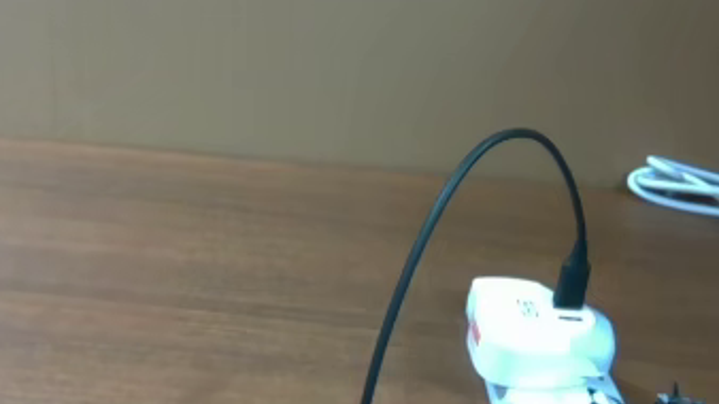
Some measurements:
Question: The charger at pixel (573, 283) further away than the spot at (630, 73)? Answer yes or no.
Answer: no

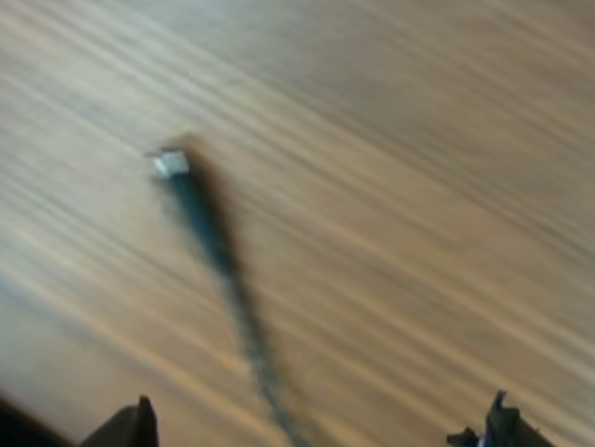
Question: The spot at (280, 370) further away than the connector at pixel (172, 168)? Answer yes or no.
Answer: yes

